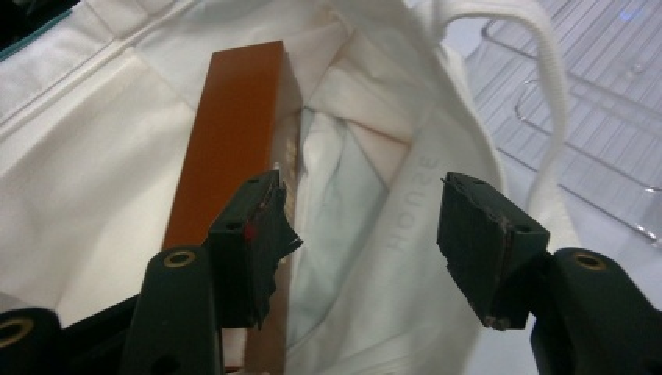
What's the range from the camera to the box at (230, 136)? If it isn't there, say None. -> Approx. 180 millimeters
